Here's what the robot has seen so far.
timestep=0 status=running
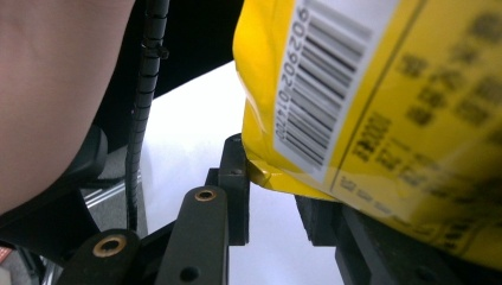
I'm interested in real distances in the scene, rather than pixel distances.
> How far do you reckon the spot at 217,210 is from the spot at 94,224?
Estimated: 0.349m.
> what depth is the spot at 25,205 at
I'd estimate 0.232m.
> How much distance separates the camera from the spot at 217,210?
It's about 0.066m away.
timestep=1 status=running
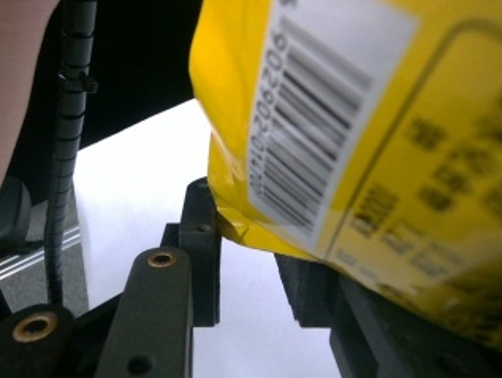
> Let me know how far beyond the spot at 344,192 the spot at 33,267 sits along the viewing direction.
Something like 1.031m.
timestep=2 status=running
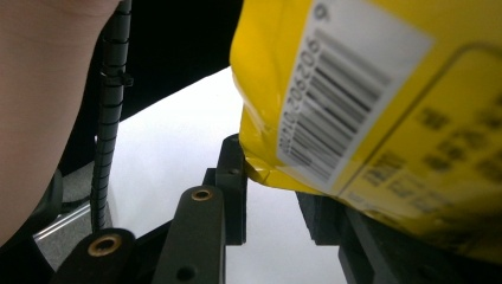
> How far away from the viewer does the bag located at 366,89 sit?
Roughly 0.052m.
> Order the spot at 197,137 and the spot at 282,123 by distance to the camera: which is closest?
It looks like the spot at 282,123 is nearer.
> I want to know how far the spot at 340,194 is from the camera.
Roughly 0.067m.
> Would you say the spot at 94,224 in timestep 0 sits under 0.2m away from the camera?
no
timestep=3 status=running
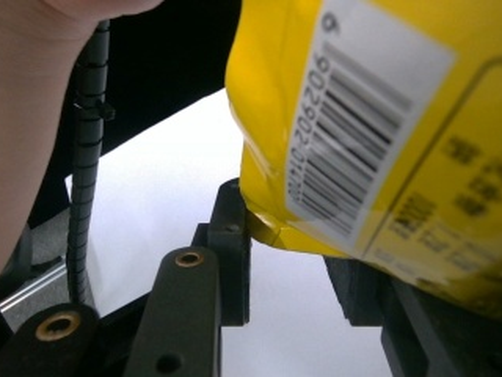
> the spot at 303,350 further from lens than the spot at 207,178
no
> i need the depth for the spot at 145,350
Roughly 0.051m from the viewpoint.
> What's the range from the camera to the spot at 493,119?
I'd say 0.037m.
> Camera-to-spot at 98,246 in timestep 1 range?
It's roughly 0.278m from the lens.
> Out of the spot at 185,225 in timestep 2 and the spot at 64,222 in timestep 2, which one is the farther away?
That's the spot at 64,222 in timestep 2.
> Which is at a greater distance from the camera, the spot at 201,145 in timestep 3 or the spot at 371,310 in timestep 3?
The spot at 201,145 in timestep 3 lies farther out.
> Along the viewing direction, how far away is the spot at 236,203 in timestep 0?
Maybe 0.080m.
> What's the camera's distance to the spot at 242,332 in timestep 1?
Looks like 0.212m.
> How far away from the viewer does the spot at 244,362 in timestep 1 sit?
Estimated at 0.200m.
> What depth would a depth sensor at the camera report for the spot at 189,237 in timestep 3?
0.282m from the camera.
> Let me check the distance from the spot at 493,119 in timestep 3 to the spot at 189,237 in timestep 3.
roughly 0.262m
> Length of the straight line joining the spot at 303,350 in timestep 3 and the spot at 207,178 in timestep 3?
The distance is about 0.173m.
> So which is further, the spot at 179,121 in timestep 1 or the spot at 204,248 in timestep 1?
The spot at 179,121 in timestep 1 sits farther back.
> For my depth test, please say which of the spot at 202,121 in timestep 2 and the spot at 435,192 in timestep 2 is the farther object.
The spot at 202,121 in timestep 2 is further away.
